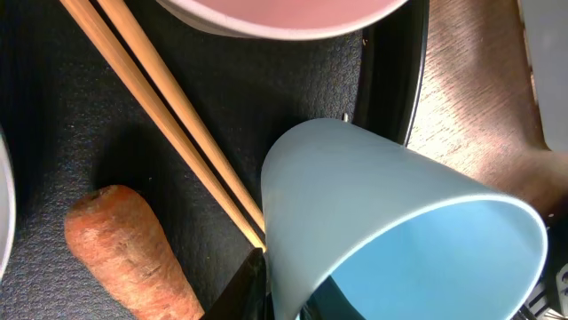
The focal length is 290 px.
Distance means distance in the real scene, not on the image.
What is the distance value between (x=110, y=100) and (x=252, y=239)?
0.300 feet

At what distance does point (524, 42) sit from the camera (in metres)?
0.19

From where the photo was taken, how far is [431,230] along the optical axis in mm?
118

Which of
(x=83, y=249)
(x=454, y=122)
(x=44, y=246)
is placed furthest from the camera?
(x=454, y=122)

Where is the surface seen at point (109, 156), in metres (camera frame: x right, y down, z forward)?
(-0.073, -0.002, 0.120)

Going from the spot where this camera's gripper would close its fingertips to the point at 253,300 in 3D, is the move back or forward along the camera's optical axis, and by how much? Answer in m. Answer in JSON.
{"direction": "back", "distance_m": 0.029}

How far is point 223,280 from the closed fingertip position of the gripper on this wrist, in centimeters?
7.3

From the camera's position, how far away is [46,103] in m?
0.11

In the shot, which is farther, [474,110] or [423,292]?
[474,110]

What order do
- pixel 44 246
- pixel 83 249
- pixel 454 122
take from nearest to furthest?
pixel 83 249 → pixel 44 246 → pixel 454 122

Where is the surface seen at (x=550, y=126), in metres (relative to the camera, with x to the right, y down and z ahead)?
(0.192, -0.025, 0.206)

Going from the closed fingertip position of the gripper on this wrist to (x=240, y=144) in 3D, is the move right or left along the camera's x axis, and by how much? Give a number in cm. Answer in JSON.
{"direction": "left", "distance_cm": 2.0}

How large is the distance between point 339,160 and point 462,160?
0.15m

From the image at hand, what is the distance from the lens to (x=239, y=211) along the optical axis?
14.5 centimetres

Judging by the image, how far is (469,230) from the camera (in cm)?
10.3

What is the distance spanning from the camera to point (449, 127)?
0.606 feet

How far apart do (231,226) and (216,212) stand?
11mm

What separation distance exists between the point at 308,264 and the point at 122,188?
0.08 meters

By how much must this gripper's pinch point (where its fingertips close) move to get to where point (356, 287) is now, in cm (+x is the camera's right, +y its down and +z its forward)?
(3.2, 2.1, 2.8)

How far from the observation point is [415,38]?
13.5cm

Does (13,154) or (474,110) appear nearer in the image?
(13,154)

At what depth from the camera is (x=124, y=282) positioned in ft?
0.35

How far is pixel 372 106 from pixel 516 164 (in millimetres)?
151

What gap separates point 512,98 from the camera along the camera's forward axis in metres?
0.20

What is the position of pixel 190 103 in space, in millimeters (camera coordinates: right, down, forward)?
(-40, -24, 121)

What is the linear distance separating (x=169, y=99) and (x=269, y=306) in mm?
86
